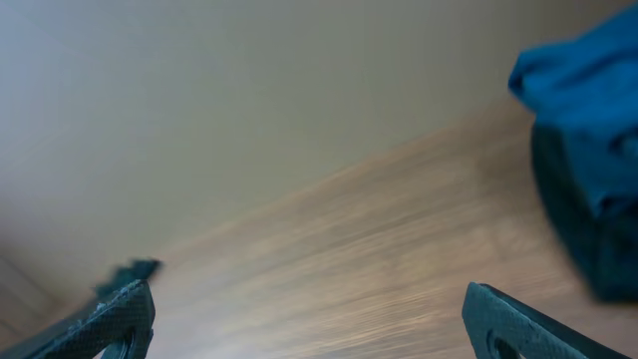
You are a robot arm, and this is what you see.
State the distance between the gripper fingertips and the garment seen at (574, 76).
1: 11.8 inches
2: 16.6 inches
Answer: 1
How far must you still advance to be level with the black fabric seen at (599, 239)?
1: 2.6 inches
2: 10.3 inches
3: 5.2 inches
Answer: 3
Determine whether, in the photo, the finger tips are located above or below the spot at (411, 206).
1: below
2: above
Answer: 1
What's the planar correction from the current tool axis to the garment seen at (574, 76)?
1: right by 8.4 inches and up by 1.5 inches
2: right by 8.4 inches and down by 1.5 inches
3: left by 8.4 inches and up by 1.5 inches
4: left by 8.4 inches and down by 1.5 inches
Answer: 1
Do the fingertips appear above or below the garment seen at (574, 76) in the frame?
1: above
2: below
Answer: 2
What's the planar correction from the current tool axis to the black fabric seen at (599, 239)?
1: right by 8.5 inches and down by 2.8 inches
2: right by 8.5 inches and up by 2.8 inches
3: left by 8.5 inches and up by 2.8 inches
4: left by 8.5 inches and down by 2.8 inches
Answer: 1
